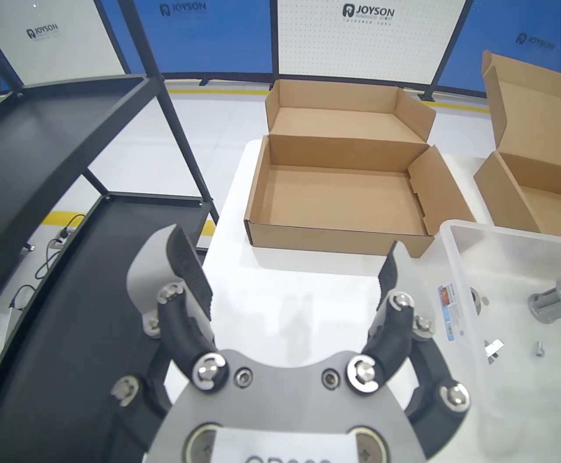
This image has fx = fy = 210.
the white table at <281, 281> to the black rack at <73, 281> dist	61.6 centimetres
est. distance the spot at <355, 347> to the spot at <64, 376>	60.4 centimetres
further back: the spot at <148, 95> or the black rack at <73, 281>	The black rack at <73, 281>
closer to viewer the spot at <143, 261> vs the white table at <281, 281>	The spot at <143, 261>
viewer distance to the spot at <81, 247>	59.6 centimetres
